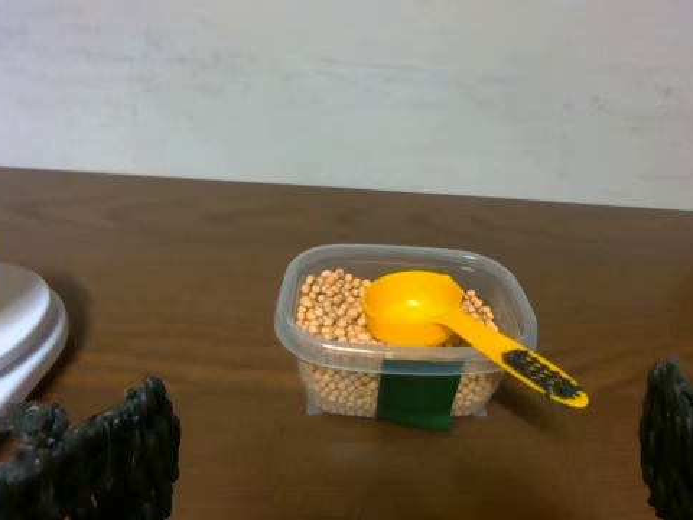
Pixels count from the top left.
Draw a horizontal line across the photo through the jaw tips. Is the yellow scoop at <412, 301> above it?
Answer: yes
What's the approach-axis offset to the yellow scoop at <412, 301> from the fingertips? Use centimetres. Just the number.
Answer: 20
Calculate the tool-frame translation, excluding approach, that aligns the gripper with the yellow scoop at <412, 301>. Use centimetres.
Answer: right 1, down 8
